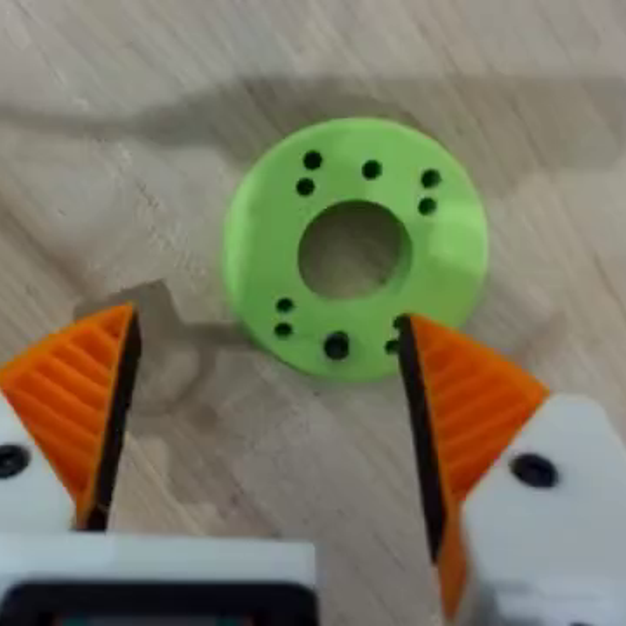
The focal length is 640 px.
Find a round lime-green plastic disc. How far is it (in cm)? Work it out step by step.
Position in the image: (423, 190)
Endpoints: (243, 324), (462, 166)
Size in pixels = sqrt((462 - 243)**2 + (324 - 166)**2) = 270 px
Real size ~ 8.6 cm
Depth = focal length * real size / size in pixels = 640 * 8.6 / 270 = 20.4 cm
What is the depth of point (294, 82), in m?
0.218
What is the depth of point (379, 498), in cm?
25.3
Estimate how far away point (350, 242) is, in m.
0.229
